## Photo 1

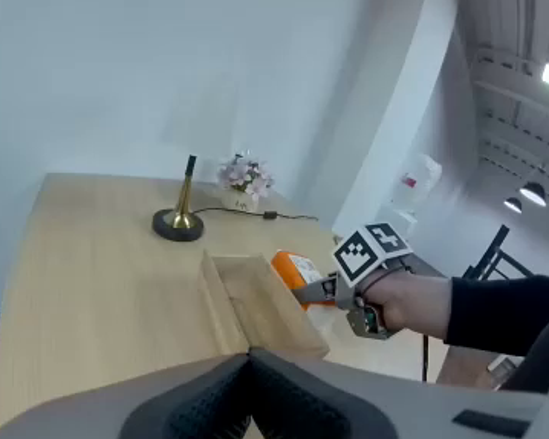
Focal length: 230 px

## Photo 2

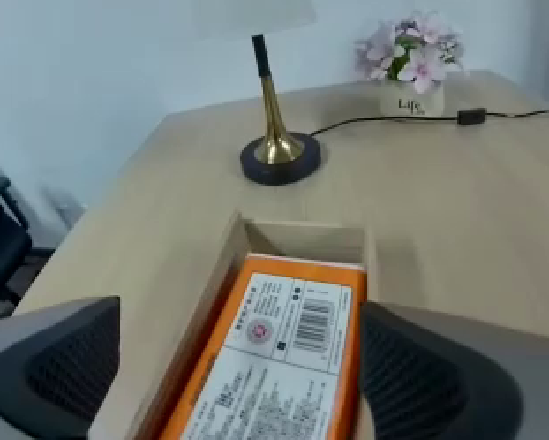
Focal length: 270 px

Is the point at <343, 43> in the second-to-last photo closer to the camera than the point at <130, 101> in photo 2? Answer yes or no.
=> no
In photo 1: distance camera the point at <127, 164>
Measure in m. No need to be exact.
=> 0.72 m
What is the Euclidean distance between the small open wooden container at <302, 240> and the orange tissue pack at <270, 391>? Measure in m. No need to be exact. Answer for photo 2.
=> 0.13 m
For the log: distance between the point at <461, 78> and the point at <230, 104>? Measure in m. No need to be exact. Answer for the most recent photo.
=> 0.63 m
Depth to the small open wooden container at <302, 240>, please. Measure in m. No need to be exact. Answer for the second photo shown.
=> 0.24 m
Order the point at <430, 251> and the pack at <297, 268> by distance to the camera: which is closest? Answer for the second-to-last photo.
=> the pack at <297, 268>
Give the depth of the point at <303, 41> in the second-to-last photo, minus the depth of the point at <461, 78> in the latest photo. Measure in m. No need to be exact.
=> 0.33 m
